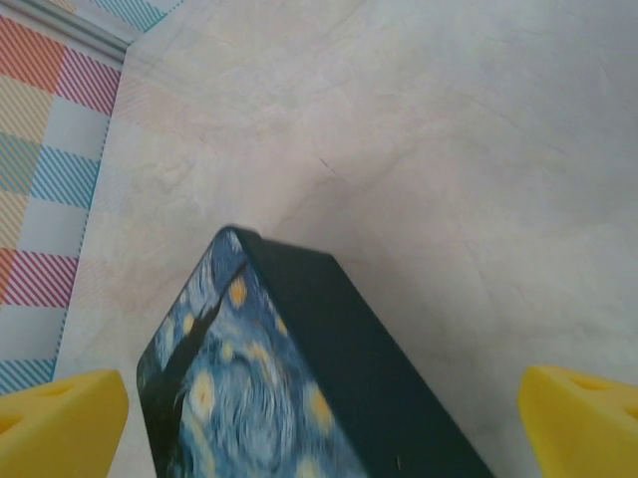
- sideways move needed to align with the box near 299,368?
- 0.7 cm left
- how far in front of the tool tip is the box near 299,368, along the approach
- 4.4 cm
